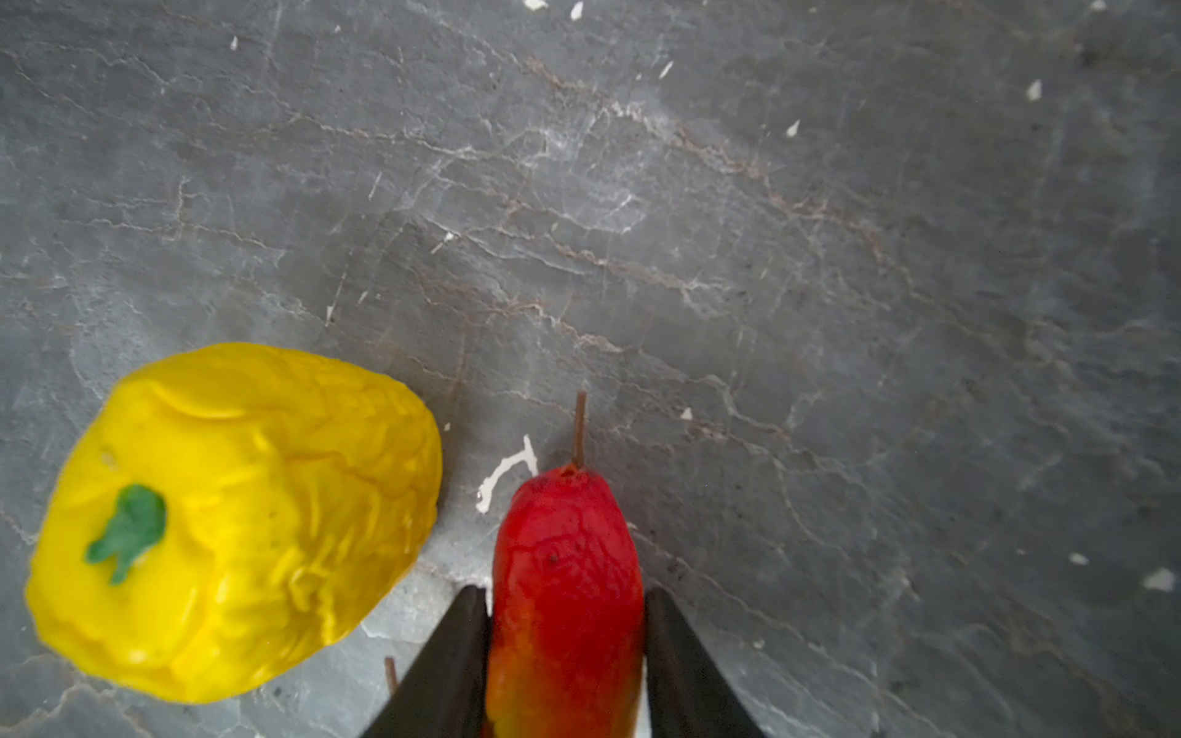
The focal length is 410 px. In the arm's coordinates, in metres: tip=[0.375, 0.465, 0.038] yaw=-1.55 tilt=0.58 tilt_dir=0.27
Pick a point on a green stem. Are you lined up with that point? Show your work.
Green stem: pixel (133, 531)
Where the gripper would land: (567, 602)
Offset right in the image ≈ -0.065 m
Offset up in the image ≈ 0.023 m
Image right, in the arm's axes = (cos(yaw), sin(yaw)) = (cos(-1.55), sin(-1.55)) = (0.021, -1.000)
Image up, in the arm's axes = (-sin(yaw), cos(yaw)) = (1.000, 0.021)
Move = offset right × image right + offset up × image up = -0.065 × (0.021, -1.000) + 0.023 × (1.000, 0.021) = (0.022, 0.065) m
Target = tip + move = (0.375, 0.465) + (0.022, 0.065) = (0.397, 0.530) m
Length of the move = √(0.022² + 0.065²) = 0.069 m
Lined up (within 0.02 m)? 0.069 ≥ 0.02, so no
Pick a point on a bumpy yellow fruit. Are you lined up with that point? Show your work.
Bumpy yellow fruit: pixel (248, 490)
Where the gripper would land: (567, 602)
Offset right in the image ≈ -0.047 m
Offset up in the image ≈ 0.029 m
Image right, in the arm's axes = (cos(yaw), sin(yaw)) = (cos(-1.55), sin(-1.55)) = (0.021, -1.000)
Image up, in the arm's axes = (-sin(yaw), cos(yaw)) = (1.000, 0.021)
Move = offset right × image right + offset up × image up = -0.047 × (0.021, -1.000) + 0.029 × (1.000, 0.021) = (0.028, 0.048) m
Target = tip + move = (0.375, 0.465) + (0.028, 0.048) = (0.403, 0.513) m
Length of the move = √(0.028² + 0.048²) = 0.056 m
Lined up (within 0.02 m)? 0.056 ≥ 0.02, so no
